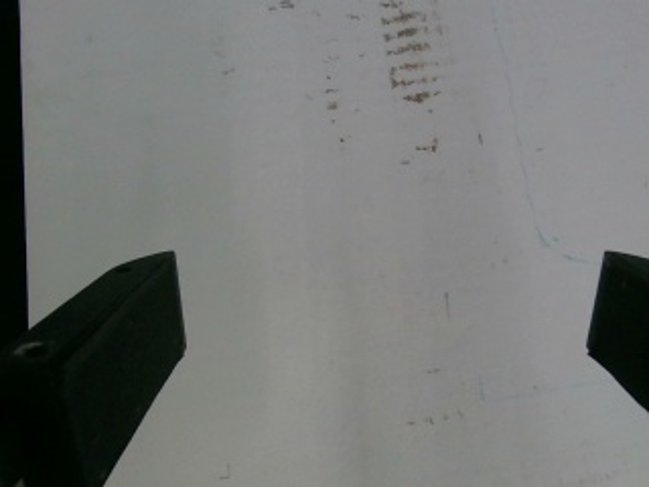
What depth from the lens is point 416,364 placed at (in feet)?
0.832

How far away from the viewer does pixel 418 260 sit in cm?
26.2

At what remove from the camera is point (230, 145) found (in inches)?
10.59

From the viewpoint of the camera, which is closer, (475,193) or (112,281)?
(112,281)

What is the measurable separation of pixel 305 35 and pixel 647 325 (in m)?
0.260

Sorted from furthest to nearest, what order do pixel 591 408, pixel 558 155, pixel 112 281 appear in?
pixel 558 155, pixel 591 408, pixel 112 281

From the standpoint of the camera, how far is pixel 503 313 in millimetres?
259

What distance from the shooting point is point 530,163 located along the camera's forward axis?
27.2 cm

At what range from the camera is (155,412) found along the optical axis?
24.7 cm

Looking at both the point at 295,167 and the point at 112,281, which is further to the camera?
the point at 295,167

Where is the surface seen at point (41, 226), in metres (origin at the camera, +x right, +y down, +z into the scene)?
(-0.162, -0.010, 0.260)

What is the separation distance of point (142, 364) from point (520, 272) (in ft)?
0.778

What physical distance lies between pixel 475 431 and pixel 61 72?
325 millimetres

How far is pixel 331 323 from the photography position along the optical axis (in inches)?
10.07

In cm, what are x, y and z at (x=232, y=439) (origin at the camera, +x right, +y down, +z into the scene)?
(-5.1, 10.8, 24.6)

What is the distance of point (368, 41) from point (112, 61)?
0.158m

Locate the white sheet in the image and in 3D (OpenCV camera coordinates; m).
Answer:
(323, 252), at (0.000, 0.005, 0.261)

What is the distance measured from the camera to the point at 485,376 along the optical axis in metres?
0.254
